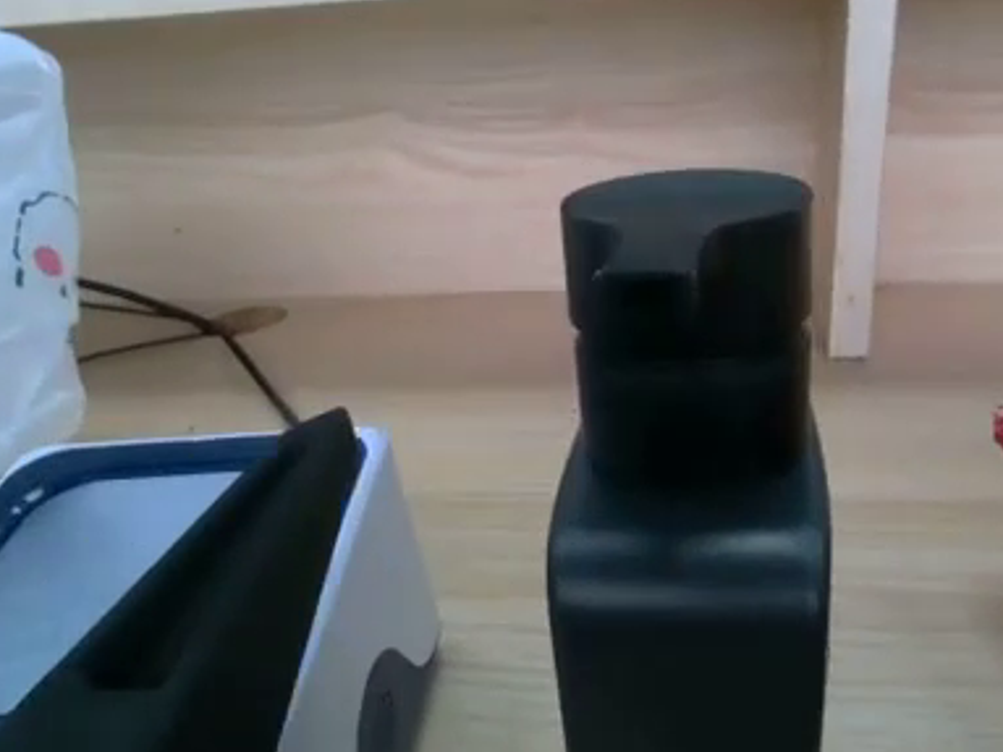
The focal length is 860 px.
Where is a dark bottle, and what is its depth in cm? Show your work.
Pixel: (687, 651)
Edge pixels: (551, 535), (828, 535)
Span in the image = 828 − 551 = 277 px
Real span ≈ 3.1 cm
Depth = focal length × real span / span in the image = 860 × 3.1 / 277 = 9.6 cm
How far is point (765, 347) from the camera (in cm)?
8.4
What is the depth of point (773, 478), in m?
0.095
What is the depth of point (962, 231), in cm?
42.7
